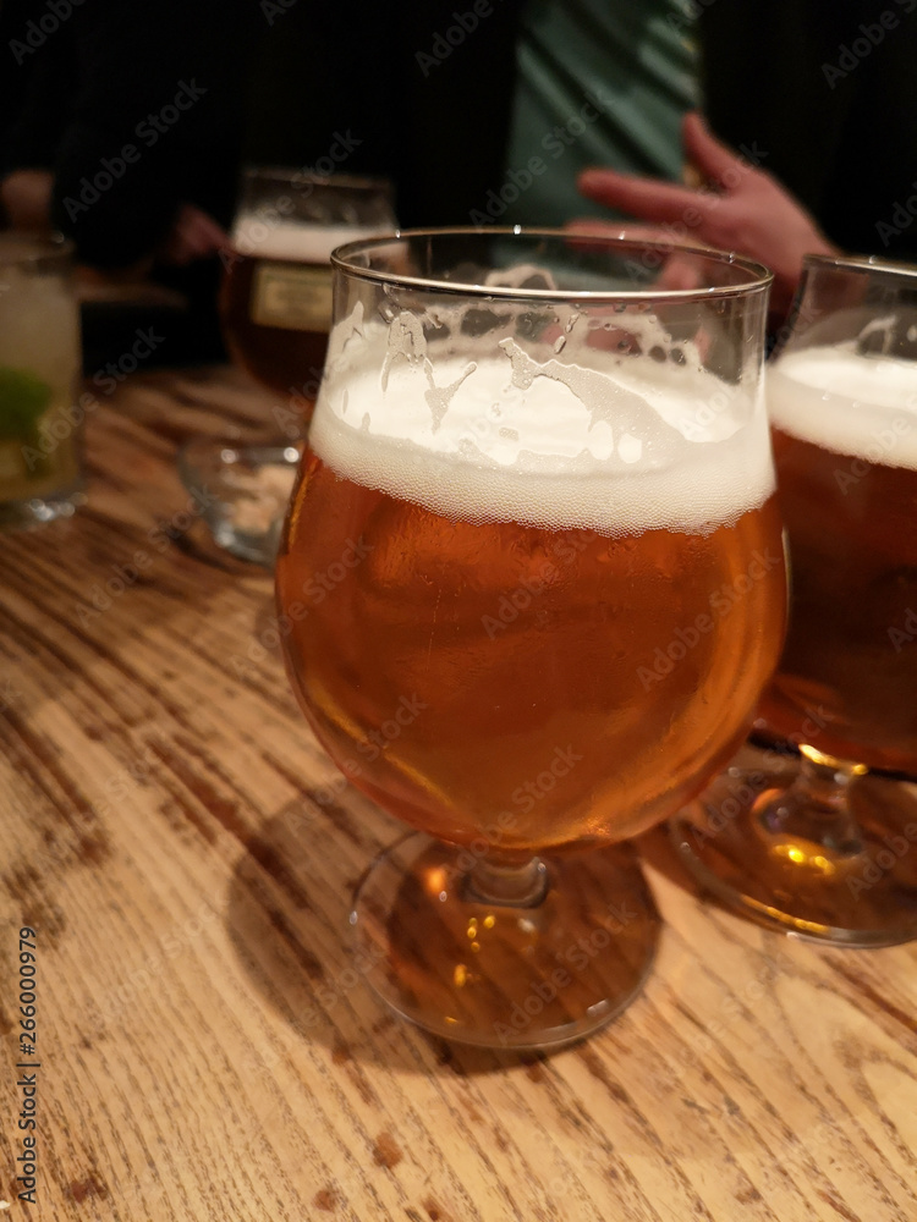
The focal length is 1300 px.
Do you know how wide the golden beer @ (523,621) is? Tell me briefly. About 88 millimeters, judging by the image.
Work out how long the white beer foam @ (548,441) is. Tell me briefly. around 80 millimeters
Give me the longest visible dimension of the glass foot base @ (505,943). Tell me briefly. It comes to about 65 millimeters.
Depth estimate for the white beer foam @ (548,441), please. Tell me briefly. 223 millimeters or so.
The golden beer @ (523,621) vs the glass foot base @ (505,943), which is nearer the lens? Tell me briefly. Pretty sure it's the golden beer.
